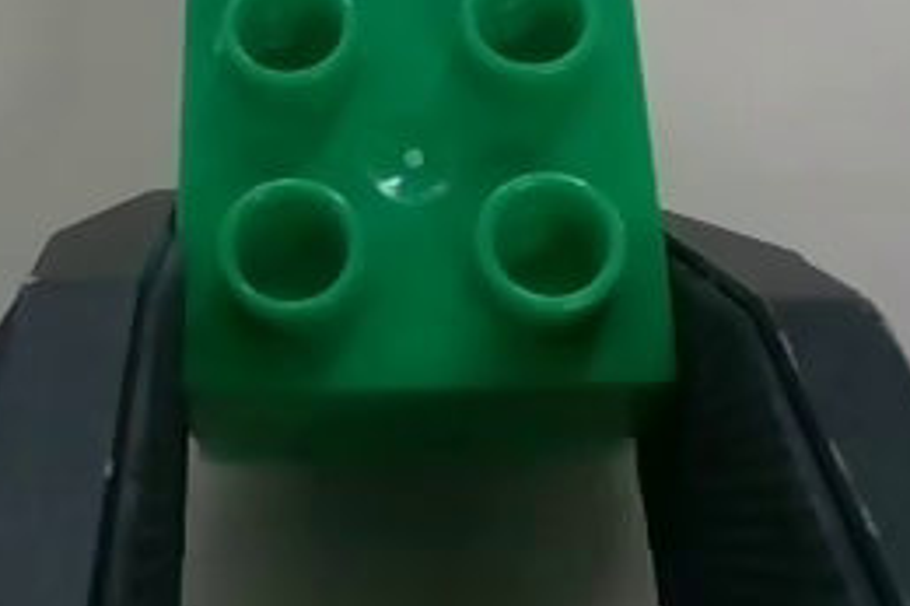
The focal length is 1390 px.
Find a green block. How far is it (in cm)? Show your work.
Pixel: (425, 253)
Edge pixels: (179, 219), (654, 200)
Size in the image = √((654 − 179)² + (219 − 200)²) = 475 px
True size ≈ 3.0 cm
Distance = focal length × true size ÷ size in the image = 1390 × 3.0 ÷ 475 = 8.8 cm
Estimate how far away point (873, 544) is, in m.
0.064
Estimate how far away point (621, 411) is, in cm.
8.7
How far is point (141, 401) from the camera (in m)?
0.072
